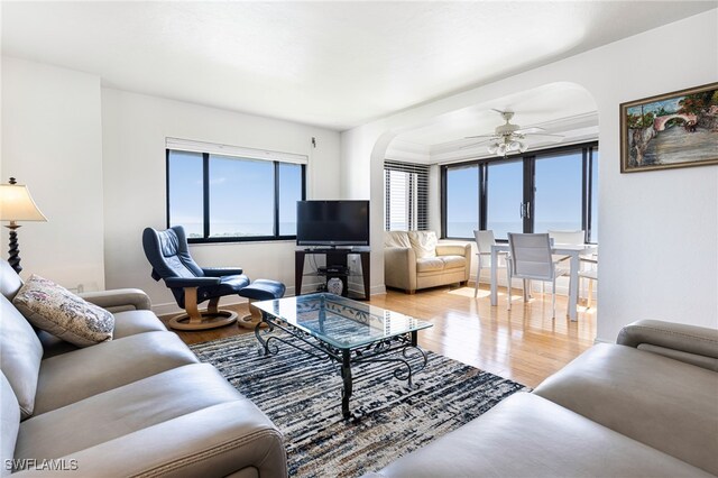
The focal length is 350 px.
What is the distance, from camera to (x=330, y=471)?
1446 millimetres

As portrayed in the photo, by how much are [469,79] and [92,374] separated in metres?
3.54

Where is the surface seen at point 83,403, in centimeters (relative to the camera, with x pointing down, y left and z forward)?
(54, 91, 114)

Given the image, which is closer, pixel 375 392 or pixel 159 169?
pixel 375 392

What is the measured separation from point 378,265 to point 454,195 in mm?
2521

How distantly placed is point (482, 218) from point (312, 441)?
530 cm

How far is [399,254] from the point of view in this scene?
5.12 metres

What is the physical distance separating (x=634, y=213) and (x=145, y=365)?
3.28 m

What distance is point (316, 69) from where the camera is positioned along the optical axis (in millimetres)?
3111

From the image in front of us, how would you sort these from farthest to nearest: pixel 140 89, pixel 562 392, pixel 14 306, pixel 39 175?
pixel 140 89
pixel 39 175
pixel 14 306
pixel 562 392

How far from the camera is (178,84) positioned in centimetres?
349

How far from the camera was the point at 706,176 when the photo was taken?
2.30 meters

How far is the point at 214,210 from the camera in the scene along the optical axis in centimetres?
438

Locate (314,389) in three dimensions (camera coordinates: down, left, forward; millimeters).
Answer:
(944, 277, 2160)

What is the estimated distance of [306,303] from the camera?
2908 millimetres

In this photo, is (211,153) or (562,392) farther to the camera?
(211,153)

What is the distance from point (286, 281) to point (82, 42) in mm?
3282

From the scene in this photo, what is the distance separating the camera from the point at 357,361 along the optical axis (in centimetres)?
193

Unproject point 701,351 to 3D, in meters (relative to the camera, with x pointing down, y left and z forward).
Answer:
(0.45, -1.36, 1.37)

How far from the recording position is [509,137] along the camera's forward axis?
4109 millimetres

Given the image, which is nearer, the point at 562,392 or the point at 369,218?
the point at 562,392

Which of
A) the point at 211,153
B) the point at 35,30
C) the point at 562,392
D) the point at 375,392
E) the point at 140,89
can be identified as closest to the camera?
the point at 562,392

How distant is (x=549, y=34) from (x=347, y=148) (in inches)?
124
